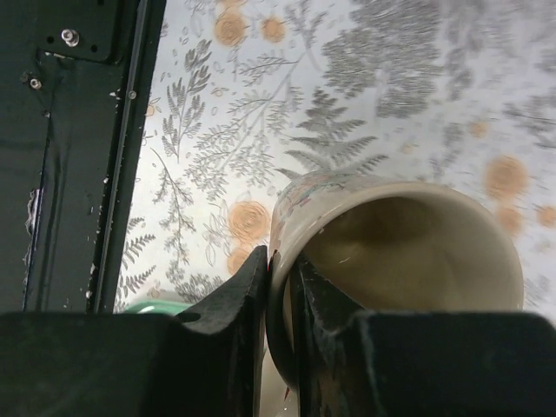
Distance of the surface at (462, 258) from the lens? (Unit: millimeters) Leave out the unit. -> 142
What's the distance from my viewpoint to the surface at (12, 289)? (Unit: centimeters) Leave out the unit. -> 33
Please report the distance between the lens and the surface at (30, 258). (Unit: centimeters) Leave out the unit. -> 33
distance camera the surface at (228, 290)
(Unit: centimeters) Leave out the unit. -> 9
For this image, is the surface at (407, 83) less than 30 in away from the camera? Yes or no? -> yes
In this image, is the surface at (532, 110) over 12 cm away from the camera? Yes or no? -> yes
